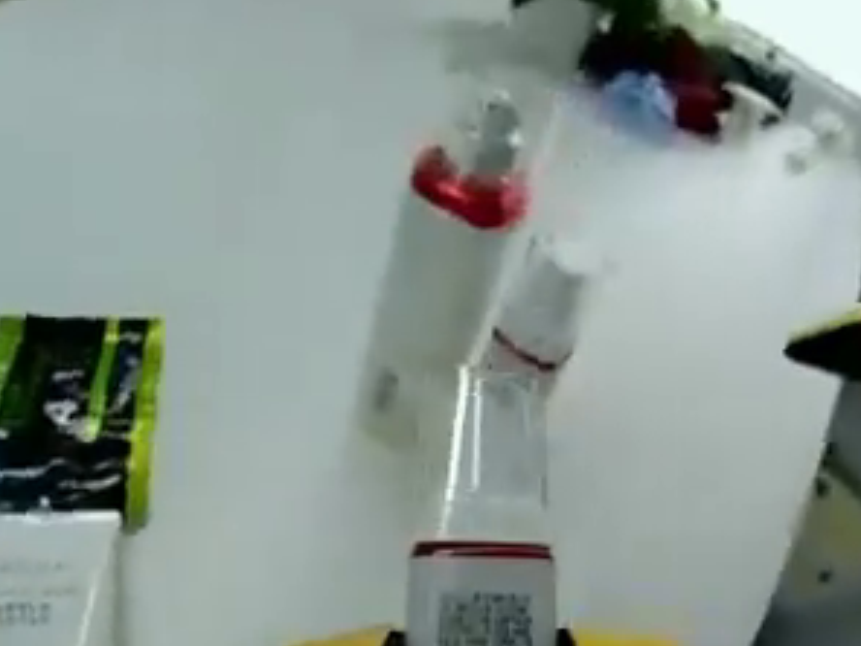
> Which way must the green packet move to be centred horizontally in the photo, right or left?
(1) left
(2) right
(2)
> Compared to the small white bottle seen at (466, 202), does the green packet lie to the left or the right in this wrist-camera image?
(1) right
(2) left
(2)
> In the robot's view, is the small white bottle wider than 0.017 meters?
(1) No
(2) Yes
(2)
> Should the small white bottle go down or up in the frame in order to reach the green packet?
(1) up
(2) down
(2)
